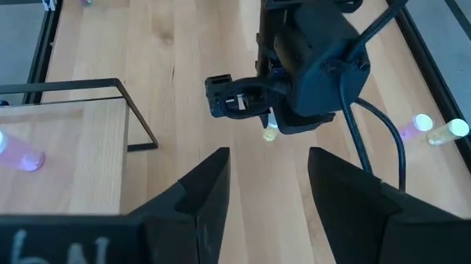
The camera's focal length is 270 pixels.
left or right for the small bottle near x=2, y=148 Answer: Left.
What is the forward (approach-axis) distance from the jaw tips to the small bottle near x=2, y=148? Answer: Roughly 10.1 centimetres.
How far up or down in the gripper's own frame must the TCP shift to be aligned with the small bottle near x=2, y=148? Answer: Down: 5.1 centimetres.
